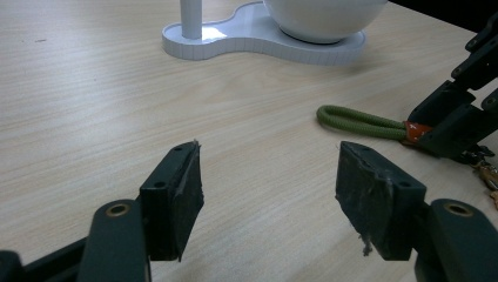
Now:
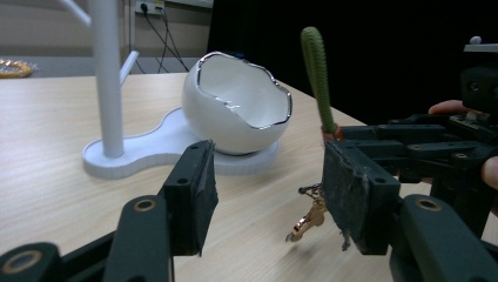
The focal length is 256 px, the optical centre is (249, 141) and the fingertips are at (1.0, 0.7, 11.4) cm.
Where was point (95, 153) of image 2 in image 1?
[175, 34]
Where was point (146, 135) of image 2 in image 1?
[221, 24]
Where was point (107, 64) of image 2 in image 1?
out of view
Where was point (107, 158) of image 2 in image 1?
[187, 38]
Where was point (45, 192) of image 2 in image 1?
[133, 65]
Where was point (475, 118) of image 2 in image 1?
out of view
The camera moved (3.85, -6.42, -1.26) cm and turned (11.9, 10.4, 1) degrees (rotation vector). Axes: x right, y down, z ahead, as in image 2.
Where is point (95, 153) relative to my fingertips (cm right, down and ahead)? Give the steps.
Match in image 1: (175, 34)
Lens distortion: small
Corrected for the turn = (175, 34) rotated by (-11.9, -10.4, -1) degrees = (126, 89)
Parallax in y = 89 - 153 = -64 px
Pixels from centre = 89 - 141 = -52 px
Depth = (focal length · move down - pixels from centre · move ahead) / parallax = (256 · (-6.42) - (-52) · (-1.26)) / (-64) = (-1643.52 - 65.52) / (-64) = -1709.04 / (-64) = 26.7 cm
Right of the camera = (x - centre x) · depth / focal length = (95 - 249) · 26.7 / 256 = -16.1 cm
Down from the camera = (y - centre y) · depth / focal length = (153 - 141) · 26.7 / 256 = 1.3 cm
From the fingertips = (right, down, depth) - fingertips = (-16.1, 1.3, 26.7) - (1.0, 0.7, 11.4) = (-17.1, 0.6, 15.3) cm
Between the fingers? no
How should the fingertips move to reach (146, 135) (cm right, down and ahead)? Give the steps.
Match in image 1: (221, 24)
Lens distortion: small
Corrected for the turn = (221, 24) rotated by (-11.9, -10.4, -1) degrees = (174, 81)
Parallax in y = 81 - 135 = -54 px
Pixels from centre = 81 - 141 = -60 px
Depth = (focal length · move down - pixels from centre · move ahead) / parallax = (256 · (-6.42) - (-60) · (-1.26)) / (-54) = (-1643.52 - 75.6) / (-54) = -1719.12 / (-54) = 31.8 cm
Right of the camera = (x - centre x) · depth / focal length = (146 - 249) · 31.8 / 256 = -12.8 cm
Down from the camera = (y - centre y) · depth / focal length = (135 - 141) · 31.8 / 256 = -0.7 cm
From the fingertips = (right, down, depth) - fingertips = (-12.8, -0.7, 31.8) - (1.0, 0.7, 11.4) = (-13.8, -1.4, 20.4) cm
Between the fingers? no
